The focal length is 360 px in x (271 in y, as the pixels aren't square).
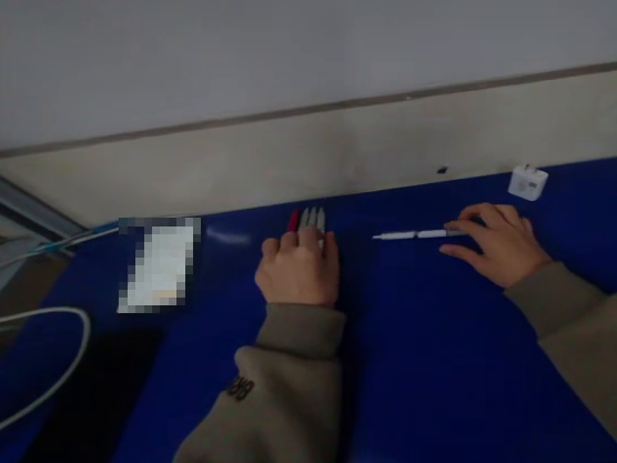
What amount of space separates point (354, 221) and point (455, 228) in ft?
0.450

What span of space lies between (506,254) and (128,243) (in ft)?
1.747

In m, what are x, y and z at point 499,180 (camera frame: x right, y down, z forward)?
(0.299, -0.102, 0.515)

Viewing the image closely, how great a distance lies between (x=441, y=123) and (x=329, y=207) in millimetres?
226

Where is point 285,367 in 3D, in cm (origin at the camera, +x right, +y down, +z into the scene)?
(-1.3, 13.7, 32.7)

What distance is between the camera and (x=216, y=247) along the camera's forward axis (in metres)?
0.548

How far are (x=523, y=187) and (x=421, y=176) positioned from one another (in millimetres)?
143

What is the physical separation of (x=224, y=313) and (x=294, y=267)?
5.52 inches

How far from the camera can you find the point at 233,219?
0.573m

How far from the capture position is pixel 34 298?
576mm

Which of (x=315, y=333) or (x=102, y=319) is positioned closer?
(x=315, y=333)

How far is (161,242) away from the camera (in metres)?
0.593

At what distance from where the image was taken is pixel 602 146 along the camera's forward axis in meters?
0.429

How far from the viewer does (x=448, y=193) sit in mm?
514

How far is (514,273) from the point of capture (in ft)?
1.117

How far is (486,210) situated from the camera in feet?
1.288

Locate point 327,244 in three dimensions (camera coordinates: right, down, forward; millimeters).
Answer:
(25, 19, 438)

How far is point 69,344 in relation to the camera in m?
0.498

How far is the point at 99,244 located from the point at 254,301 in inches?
12.24
